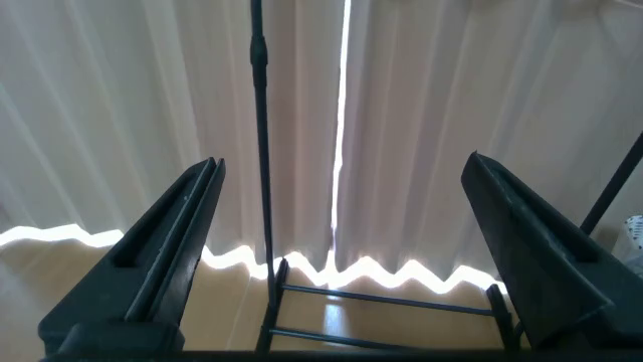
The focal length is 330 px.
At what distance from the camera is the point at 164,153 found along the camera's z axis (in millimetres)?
1005

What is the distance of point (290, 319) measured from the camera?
1.046 meters

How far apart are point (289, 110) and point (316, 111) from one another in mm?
84

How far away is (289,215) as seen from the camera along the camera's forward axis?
44.20 inches

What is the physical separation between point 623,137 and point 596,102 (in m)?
0.136

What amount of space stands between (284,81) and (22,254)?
1.257 m

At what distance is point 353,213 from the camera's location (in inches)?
40.72

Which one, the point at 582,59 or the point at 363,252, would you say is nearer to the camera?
the point at 582,59

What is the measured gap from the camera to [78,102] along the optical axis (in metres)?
0.910

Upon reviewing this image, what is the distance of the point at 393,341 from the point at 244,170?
27.33 inches

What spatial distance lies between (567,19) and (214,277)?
1.236m

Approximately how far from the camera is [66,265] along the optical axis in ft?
3.989

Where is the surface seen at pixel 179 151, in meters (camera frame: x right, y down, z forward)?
(-0.436, -0.092, 1.009)

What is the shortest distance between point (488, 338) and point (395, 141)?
2.255 ft

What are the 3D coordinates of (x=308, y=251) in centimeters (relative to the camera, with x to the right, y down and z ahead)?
(-4.0, 25.3, 116.7)

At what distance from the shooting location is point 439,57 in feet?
2.367

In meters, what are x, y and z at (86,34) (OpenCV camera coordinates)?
(-0.565, -0.354, 0.785)

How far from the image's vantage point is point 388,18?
0.721 m

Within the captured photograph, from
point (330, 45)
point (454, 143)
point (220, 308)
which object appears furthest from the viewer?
point (220, 308)

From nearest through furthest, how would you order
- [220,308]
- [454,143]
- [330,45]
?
1. [330,45]
2. [454,143]
3. [220,308]

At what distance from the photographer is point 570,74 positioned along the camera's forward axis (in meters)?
0.748

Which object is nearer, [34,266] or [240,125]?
[240,125]

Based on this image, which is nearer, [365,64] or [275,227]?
[365,64]
